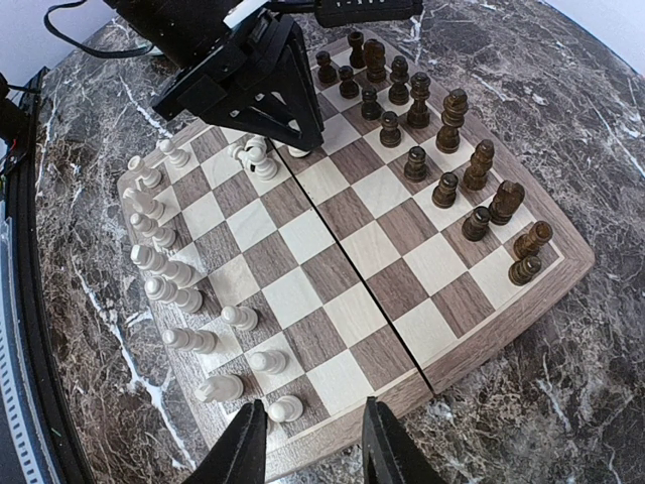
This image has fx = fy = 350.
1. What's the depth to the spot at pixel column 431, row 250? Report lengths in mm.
roughly 207 mm
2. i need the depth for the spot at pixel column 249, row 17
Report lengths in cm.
roughly 14.4 cm
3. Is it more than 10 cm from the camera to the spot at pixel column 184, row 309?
yes
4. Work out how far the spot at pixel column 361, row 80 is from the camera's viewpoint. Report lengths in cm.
roughly 26.8 cm
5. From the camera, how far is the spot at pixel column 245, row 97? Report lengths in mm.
roughly 177 mm
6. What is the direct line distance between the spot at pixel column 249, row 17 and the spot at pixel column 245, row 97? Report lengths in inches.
roughly 1.8 in
